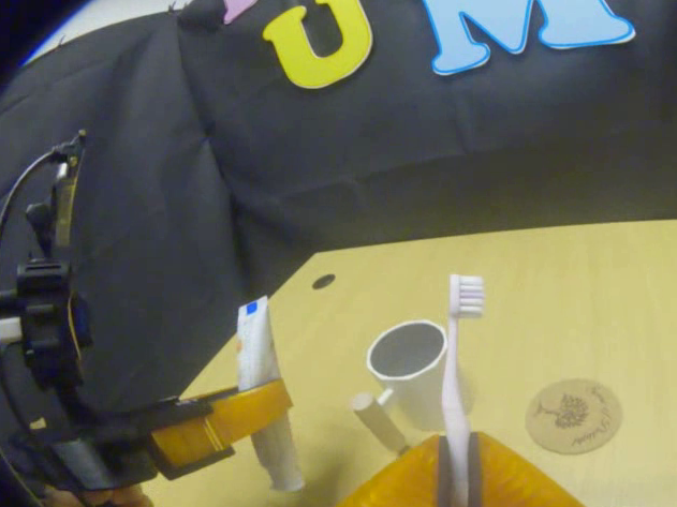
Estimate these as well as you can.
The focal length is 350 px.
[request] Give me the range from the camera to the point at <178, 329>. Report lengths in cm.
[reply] 97.4cm
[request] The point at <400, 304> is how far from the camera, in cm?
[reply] 51.8cm
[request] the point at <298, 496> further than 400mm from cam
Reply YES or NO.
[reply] NO
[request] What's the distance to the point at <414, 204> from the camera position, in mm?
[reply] 696mm
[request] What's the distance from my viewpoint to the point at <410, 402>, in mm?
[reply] 251mm
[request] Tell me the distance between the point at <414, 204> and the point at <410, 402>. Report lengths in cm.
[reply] 52.2cm
